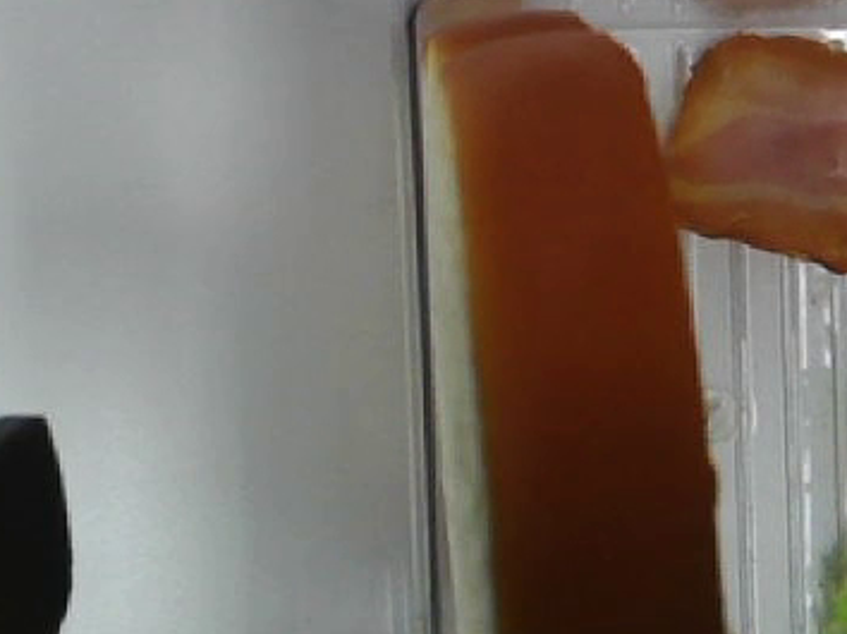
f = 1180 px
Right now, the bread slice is 1.2 inches from the gripper tips.
